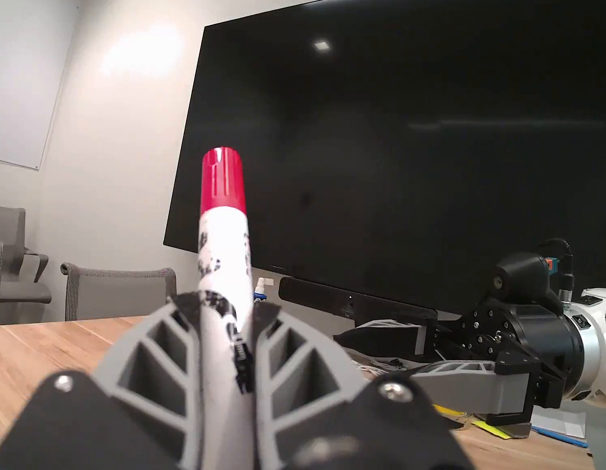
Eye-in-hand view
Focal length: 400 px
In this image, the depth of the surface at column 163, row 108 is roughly 1.796 m.
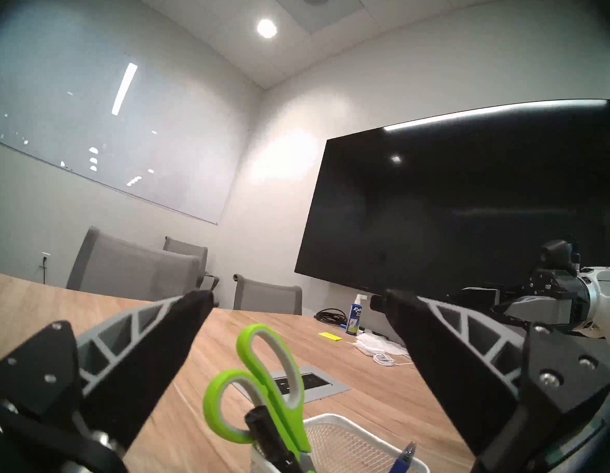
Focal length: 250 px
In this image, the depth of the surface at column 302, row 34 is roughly 2.082 m.
